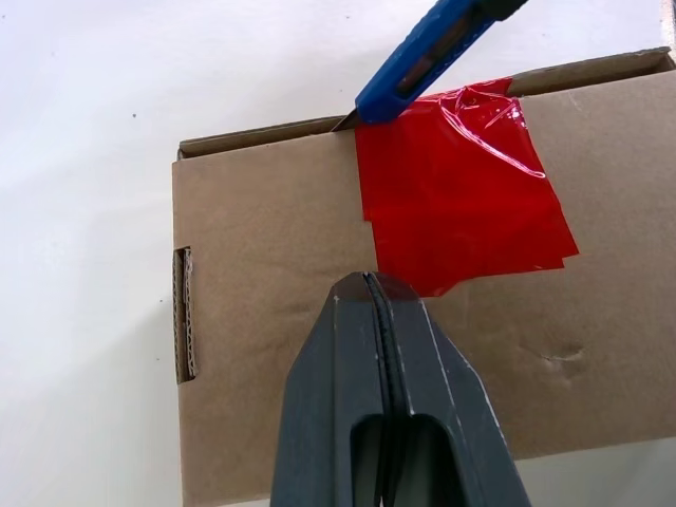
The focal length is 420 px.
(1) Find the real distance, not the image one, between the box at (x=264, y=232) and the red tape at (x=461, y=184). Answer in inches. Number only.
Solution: 2.1
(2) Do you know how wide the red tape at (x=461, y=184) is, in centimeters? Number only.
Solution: 5.0
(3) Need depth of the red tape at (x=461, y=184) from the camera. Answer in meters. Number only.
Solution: 0.110
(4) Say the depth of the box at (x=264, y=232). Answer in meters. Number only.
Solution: 0.111
